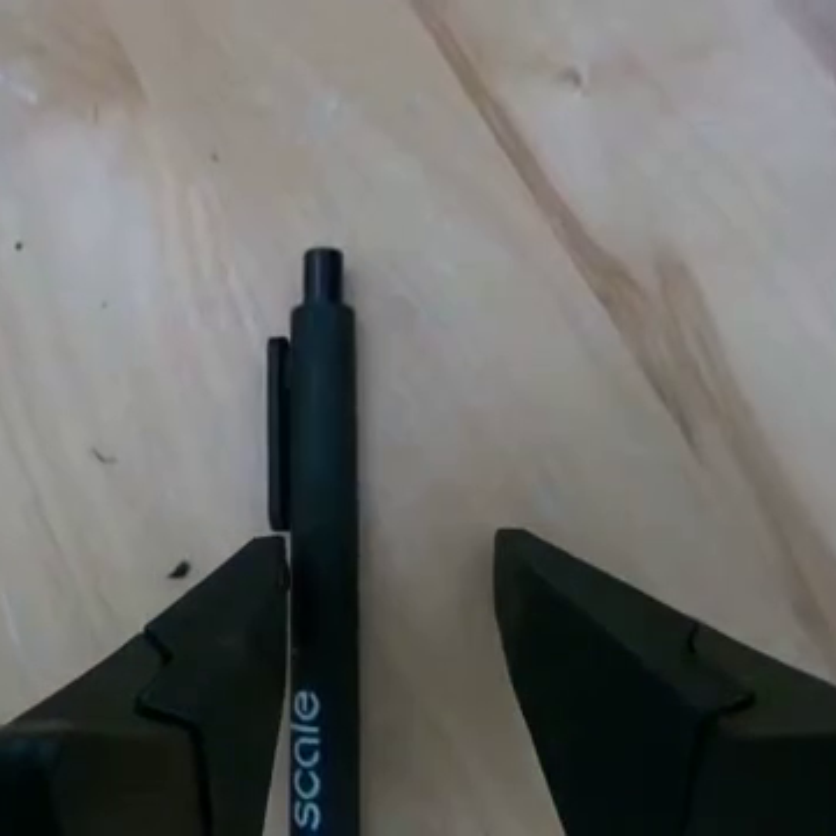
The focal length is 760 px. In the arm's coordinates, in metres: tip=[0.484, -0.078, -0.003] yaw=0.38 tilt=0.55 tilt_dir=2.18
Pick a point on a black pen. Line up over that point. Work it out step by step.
Black pen: at (323, 535)
Going straight down, the gripper lands at: (383, 557)
Gap right in the picture: about -0.007 m
Gap up in the picture: about 0.003 m
Picture right, in the arm's axes = (cos(yaw), sin(yaw)) = (cos(0.38), sin(0.38)) = (0.929, 0.371)
Picture up, in the arm's axes = (-sin(yaw), cos(yaw)) = (-0.371, 0.929)
Move = gap right * picture right + gap up * picture up = -0.007 * (0.929, 0.371) + 0.003 * (-0.371, 0.929) = (-0.008, 0.000) m
Goal = tip + move = (0.484, -0.078) + (-0.008, 0.000) = (0.476, -0.078) m
Distance to move = sqrt((-0.008)^2 + 0.000^2) = 0.008 m
Already lined up (within 0.02 m)? 0.008 < 0.02, so yes
